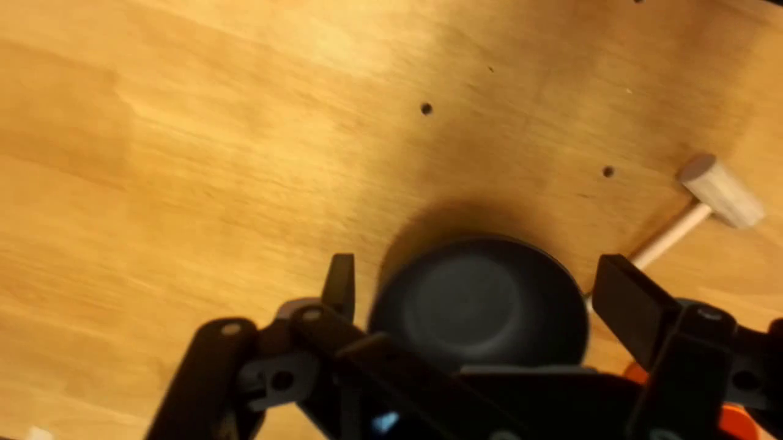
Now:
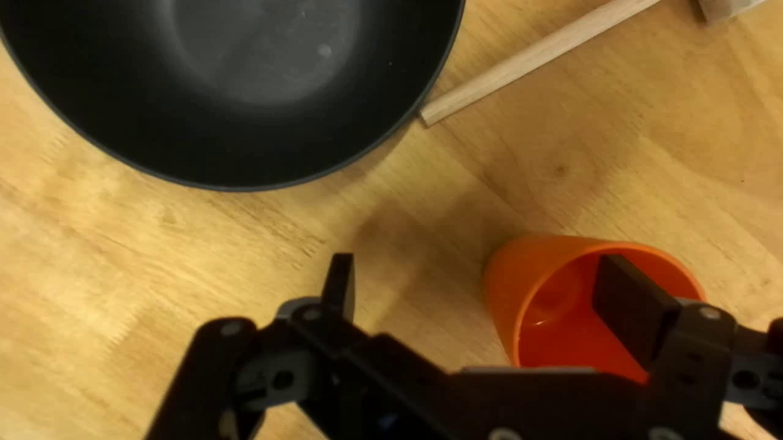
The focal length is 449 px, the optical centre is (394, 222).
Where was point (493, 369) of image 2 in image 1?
on the gripper
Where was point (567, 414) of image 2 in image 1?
on the gripper
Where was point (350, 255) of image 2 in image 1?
on the gripper
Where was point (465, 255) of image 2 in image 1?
hidden
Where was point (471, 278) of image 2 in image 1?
hidden
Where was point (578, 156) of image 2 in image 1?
hidden
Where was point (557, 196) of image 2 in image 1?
hidden
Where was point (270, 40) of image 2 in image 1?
[474, 320]
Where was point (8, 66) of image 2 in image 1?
hidden
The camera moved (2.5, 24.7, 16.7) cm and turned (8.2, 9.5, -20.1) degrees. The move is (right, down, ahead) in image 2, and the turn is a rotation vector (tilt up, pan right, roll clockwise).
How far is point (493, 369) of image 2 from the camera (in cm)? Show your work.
Match in image 1: it moves with the camera, so can't triangulate
Depth ≈ 9.9 cm
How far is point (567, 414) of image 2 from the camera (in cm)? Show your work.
Match in image 1: it moves with the camera, so can't triangulate
Depth ≈ 8.4 cm
